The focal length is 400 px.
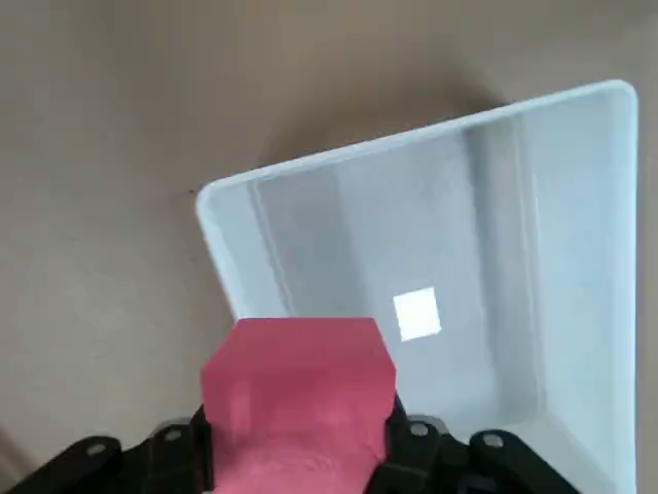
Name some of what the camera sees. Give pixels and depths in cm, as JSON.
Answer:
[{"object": "red bag", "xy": [298, 395], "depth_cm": 11.3}]

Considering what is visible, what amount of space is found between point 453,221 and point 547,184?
0.240ft

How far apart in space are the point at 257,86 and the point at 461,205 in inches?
7.16

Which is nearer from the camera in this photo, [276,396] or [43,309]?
[276,396]

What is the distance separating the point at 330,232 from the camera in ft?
1.061

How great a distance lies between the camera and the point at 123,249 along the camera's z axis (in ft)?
1.047

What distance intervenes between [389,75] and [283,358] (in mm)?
239

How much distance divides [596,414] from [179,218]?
0.363 m

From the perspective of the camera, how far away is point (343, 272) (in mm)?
335

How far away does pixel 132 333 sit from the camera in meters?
0.343

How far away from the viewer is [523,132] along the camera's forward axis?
0.304 m

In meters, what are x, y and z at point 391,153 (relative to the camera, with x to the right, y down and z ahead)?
(0.047, -0.073, 0.306)

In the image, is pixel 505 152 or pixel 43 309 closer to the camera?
pixel 505 152

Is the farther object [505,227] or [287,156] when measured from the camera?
[505,227]

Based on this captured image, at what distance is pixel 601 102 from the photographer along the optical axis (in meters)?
0.222

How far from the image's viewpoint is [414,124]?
0.301m

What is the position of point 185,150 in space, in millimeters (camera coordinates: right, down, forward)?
(-109, -74, 298)

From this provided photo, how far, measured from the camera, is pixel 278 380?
112 mm
